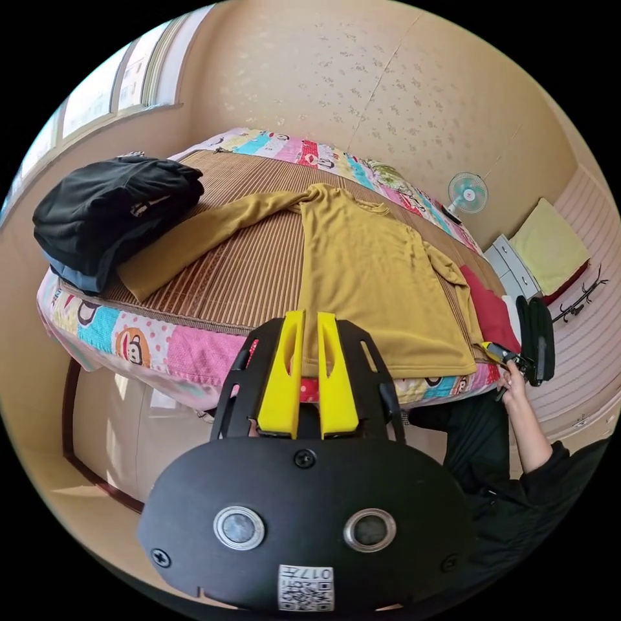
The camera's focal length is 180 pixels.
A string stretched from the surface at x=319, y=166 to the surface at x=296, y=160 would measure 0.144 m.
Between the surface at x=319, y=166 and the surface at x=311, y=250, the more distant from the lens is the surface at x=319, y=166.
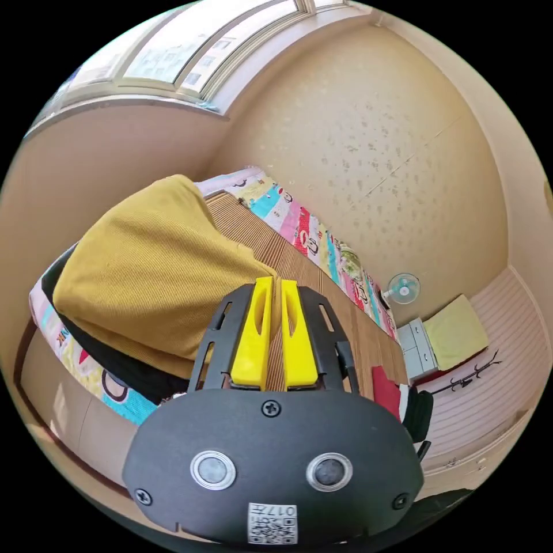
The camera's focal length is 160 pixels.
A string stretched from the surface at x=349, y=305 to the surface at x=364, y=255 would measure 1.022 m.
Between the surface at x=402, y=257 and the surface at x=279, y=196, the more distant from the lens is the surface at x=402, y=257.
